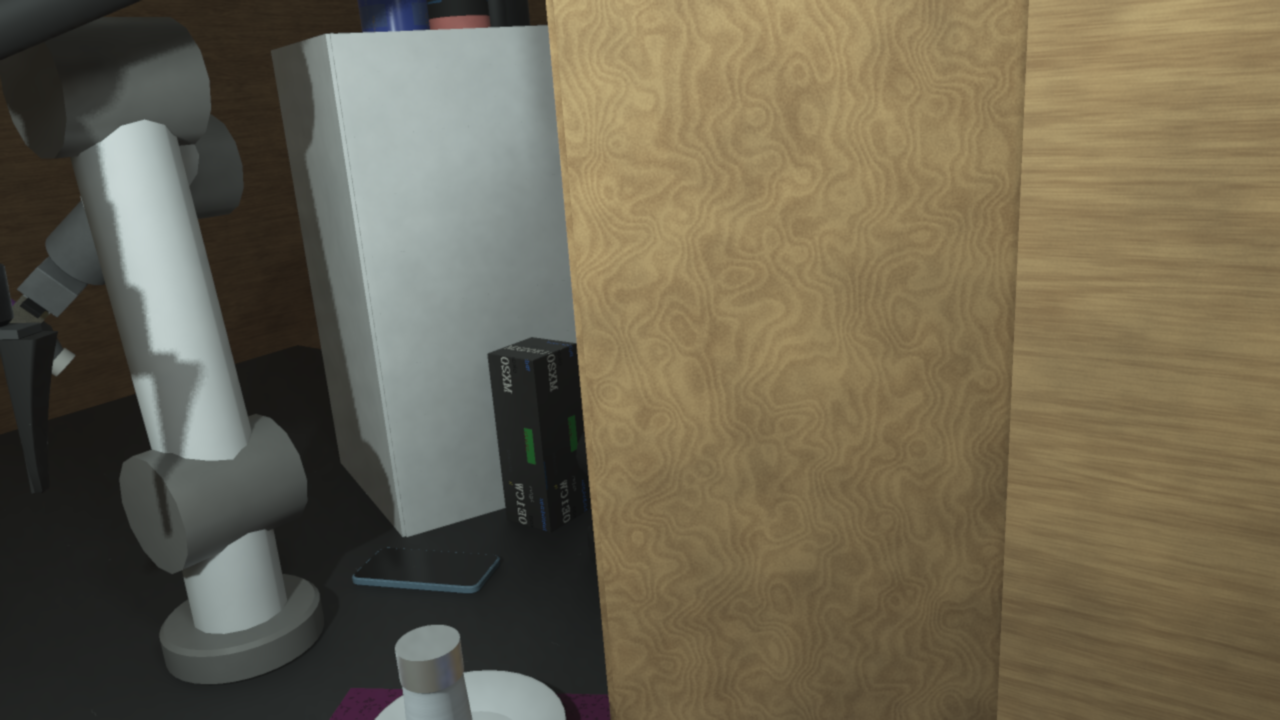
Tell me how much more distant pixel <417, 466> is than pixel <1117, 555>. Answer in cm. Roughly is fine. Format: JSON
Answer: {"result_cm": 63}
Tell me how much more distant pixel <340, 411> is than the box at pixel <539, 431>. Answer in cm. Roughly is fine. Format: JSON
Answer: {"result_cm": 21}
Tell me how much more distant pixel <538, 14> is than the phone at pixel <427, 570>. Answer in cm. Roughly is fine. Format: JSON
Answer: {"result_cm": 344}
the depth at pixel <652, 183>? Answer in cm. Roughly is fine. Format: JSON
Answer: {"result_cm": 43}
